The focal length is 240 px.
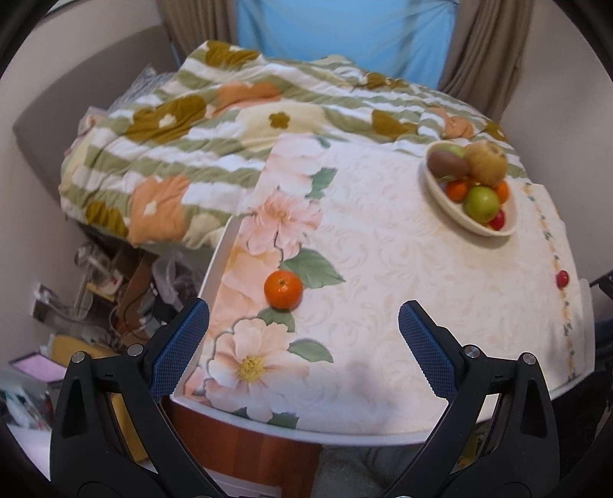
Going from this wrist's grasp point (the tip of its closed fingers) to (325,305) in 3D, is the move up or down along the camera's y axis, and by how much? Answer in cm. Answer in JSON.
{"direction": "down", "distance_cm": 3.8}

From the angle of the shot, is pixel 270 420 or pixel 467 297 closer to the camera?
pixel 270 420

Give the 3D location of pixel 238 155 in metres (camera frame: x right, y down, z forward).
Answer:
(-0.191, -0.226, 0.635)

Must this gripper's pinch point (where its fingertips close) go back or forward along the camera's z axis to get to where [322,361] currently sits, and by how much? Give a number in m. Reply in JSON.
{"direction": "forward", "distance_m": 0.071}

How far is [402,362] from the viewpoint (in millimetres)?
198

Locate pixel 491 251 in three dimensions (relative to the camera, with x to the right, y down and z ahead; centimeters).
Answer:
(27.5, 2.6, 26.9)

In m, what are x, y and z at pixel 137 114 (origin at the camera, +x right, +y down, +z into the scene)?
(-0.610, -0.436, 0.615)

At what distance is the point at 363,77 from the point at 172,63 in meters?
1.168

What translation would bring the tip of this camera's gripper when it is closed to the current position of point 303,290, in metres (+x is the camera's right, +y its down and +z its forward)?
(-0.002, 0.023, 0.110)

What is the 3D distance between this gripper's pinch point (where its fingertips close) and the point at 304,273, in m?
0.120

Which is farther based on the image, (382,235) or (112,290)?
(112,290)

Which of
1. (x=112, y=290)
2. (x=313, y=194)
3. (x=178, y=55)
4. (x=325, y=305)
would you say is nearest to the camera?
(x=325, y=305)

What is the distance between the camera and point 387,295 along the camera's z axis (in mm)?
238

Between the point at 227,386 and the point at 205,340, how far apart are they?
0.170 feet

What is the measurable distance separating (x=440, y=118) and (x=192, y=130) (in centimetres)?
92.0

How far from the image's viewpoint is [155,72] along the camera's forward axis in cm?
89.7

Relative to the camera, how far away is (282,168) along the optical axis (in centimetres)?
33.3

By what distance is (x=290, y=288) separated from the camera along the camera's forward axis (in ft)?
0.700

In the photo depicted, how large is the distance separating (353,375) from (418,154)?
58.0 centimetres

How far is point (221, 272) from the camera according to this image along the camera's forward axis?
0.234 meters

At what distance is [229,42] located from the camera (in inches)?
39.46

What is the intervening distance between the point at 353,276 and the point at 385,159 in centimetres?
21.3

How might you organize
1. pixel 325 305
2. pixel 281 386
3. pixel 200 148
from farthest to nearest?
pixel 200 148, pixel 325 305, pixel 281 386

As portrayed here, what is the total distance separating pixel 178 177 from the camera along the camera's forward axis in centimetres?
58.7

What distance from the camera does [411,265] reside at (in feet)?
0.844

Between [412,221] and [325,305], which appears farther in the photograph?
[412,221]

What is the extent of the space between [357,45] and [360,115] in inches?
33.95
